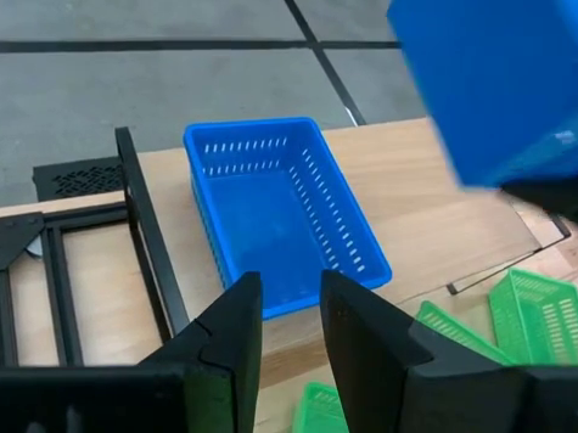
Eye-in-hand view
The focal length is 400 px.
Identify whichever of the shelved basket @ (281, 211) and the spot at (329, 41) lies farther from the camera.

the spot at (329, 41)

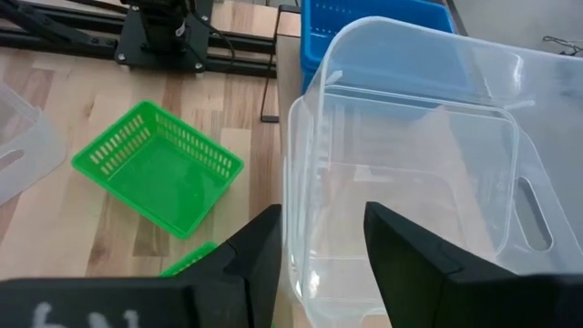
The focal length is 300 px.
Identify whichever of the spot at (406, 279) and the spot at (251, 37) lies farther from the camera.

the spot at (251, 37)

